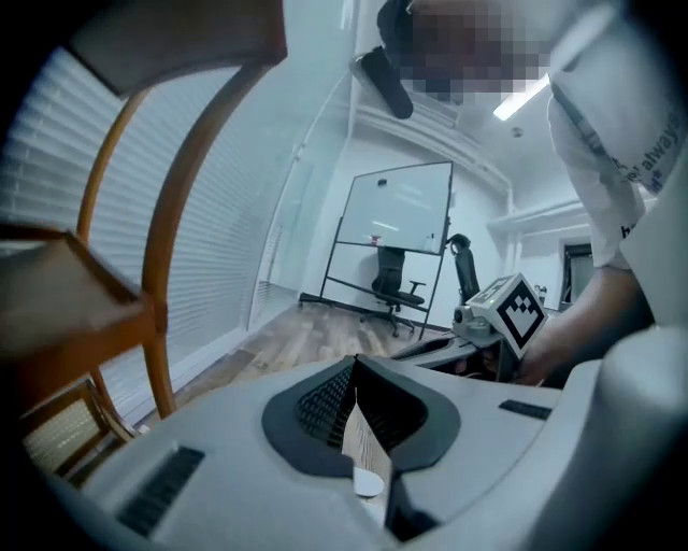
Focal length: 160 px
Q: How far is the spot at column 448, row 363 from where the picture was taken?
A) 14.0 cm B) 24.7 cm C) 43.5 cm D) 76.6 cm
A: A
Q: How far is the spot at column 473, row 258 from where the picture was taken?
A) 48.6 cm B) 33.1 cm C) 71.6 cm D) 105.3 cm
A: D
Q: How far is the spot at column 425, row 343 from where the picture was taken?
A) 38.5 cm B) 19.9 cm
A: B
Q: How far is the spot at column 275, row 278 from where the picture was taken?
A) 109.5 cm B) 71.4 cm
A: A
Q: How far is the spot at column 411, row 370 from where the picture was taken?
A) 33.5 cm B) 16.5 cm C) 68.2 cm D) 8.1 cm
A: D
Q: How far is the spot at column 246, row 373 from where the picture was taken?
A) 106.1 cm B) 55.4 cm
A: B
